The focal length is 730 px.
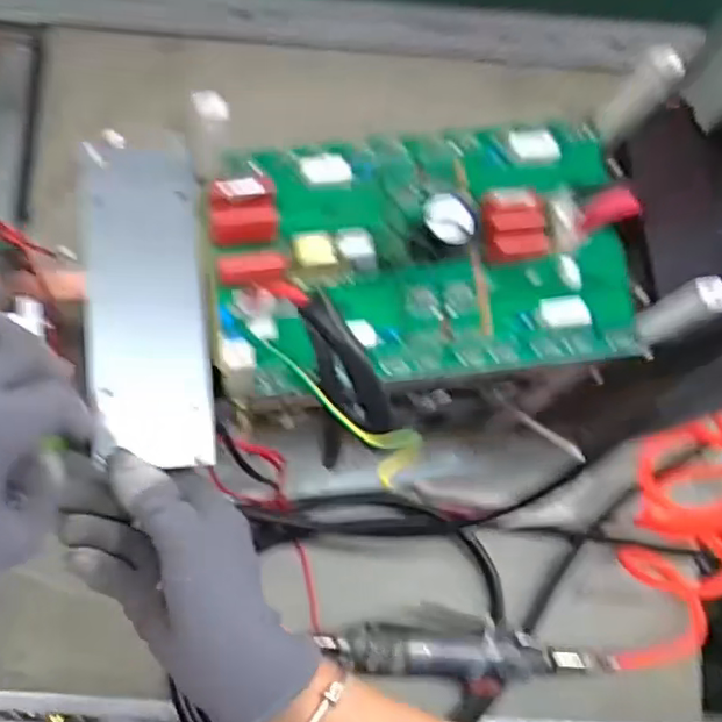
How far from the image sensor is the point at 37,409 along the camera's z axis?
28.3 cm

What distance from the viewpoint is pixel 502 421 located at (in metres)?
0.624

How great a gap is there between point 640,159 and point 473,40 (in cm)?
40.6

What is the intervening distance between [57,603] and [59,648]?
0.037 meters

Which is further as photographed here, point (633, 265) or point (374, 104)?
point (374, 104)

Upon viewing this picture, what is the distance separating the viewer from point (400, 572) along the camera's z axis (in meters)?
0.594

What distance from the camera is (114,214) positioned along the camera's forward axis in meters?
0.395

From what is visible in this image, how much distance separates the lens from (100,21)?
0.719 metres

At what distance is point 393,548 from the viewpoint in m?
0.597

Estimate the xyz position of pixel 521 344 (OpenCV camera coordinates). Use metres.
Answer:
(0.080, -0.005, 0.402)

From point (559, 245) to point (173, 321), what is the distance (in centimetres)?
20.6

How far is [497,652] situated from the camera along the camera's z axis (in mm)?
554

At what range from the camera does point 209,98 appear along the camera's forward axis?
351 millimetres

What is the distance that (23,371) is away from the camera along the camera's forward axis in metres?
0.286

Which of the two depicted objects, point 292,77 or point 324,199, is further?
point 292,77

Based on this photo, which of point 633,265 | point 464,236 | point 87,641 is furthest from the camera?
point 87,641

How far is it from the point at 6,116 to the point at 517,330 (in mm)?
535

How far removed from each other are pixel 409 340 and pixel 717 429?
29.4cm

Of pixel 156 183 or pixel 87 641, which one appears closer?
pixel 156 183

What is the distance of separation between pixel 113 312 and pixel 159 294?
1.04 inches

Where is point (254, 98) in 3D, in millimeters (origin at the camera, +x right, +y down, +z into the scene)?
(-99, -221, 666)

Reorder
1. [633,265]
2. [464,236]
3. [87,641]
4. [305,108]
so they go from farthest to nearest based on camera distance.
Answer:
[305,108], [87,641], [633,265], [464,236]

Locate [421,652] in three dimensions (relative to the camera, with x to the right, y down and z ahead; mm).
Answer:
(45, 229, 550)
